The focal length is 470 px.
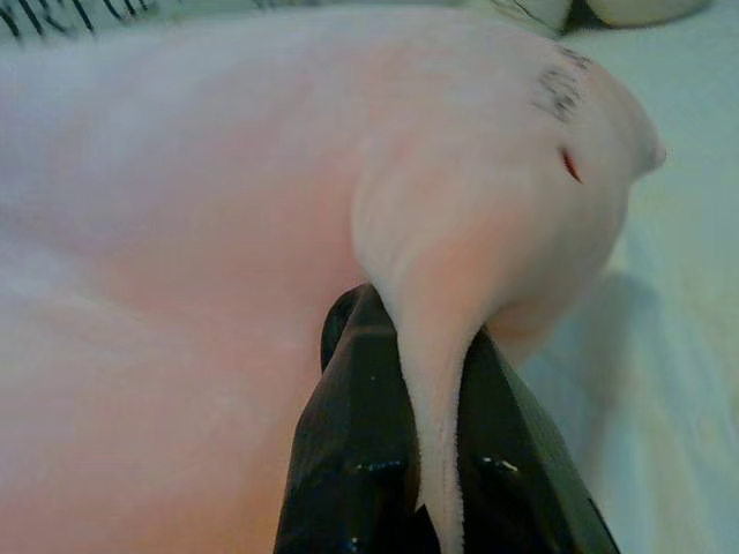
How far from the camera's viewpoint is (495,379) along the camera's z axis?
6.2 cm

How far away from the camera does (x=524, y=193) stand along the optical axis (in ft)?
0.281

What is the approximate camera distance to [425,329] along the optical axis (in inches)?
2.53

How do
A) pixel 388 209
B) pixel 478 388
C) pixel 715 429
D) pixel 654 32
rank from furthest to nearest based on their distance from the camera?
pixel 654 32, pixel 715 429, pixel 388 209, pixel 478 388

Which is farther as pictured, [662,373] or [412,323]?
[662,373]

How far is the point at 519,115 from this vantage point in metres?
0.113

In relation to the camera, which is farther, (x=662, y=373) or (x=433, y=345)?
(x=662, y=373)

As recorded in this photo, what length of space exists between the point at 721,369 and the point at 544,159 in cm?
25.6

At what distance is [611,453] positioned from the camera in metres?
0.248

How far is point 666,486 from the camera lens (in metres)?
0.229

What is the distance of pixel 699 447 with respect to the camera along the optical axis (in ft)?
0.790

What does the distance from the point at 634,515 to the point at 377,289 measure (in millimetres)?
222

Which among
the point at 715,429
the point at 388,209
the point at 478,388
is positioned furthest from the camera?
the point at 715,429

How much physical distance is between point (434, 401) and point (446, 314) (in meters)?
0.012

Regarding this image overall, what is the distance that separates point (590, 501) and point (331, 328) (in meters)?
0.050

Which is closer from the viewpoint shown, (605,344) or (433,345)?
(433,345)

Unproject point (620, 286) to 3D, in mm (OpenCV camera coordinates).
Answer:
(185, 11, 344)

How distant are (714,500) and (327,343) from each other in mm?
234

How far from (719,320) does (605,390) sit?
0.321 feet

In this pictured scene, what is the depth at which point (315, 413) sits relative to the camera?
0.062 m

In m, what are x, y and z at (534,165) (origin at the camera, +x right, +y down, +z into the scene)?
(0.033, -0.021, 0.095)

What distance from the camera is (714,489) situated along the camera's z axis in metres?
0.223

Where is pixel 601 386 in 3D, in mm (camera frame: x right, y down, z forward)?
(139, 69, 279)
